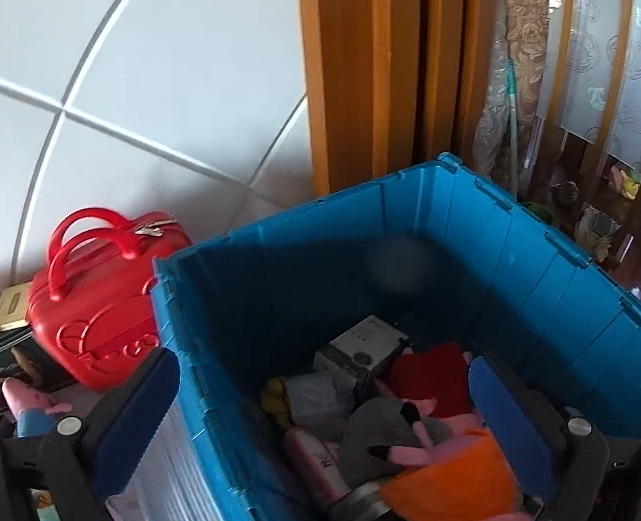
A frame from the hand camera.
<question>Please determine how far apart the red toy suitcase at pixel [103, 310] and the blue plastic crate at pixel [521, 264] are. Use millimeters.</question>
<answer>Approx. 565 mm.</answer>
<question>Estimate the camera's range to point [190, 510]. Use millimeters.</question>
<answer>Approx. 398 mm.</answer>
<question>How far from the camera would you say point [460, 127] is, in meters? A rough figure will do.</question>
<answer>Approx. 0.81 m.</answer>
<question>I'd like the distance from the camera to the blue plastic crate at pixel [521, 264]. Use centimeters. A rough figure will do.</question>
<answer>Approx. 38 cm.</answer>
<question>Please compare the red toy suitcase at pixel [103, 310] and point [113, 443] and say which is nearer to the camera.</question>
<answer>Point [113, 443].</answer>
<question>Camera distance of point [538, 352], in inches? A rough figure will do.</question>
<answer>Approx. 15 in.</answer>
